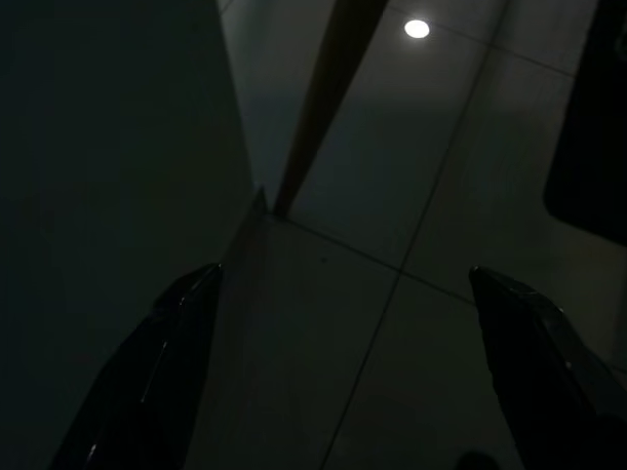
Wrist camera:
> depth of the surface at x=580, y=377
Around 6.9 cm.
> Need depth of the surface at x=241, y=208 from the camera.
Around 70.2 cm.
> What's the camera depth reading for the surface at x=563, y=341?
Around 7.6 cm.
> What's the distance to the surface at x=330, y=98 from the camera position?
Around 49.4 cm.
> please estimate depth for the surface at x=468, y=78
Around 94.2 cm.
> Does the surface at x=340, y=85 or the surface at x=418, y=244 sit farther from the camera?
The surface at x=418, y=244.
